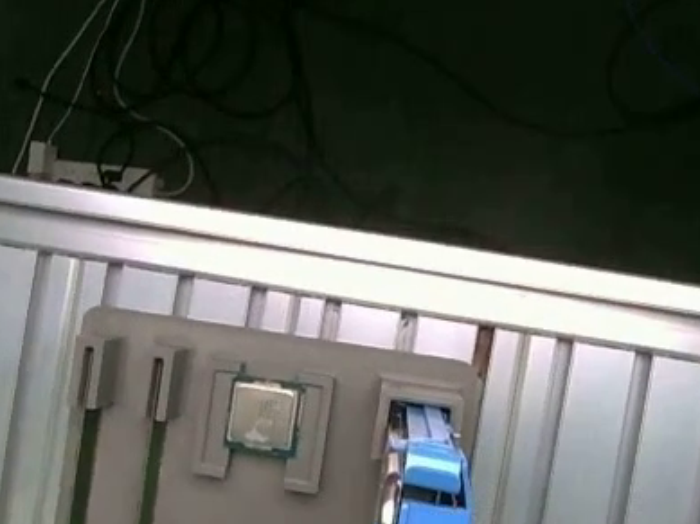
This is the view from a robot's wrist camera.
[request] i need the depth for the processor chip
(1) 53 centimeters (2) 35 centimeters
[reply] (2)
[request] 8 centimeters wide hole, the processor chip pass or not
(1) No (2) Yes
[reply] (2)
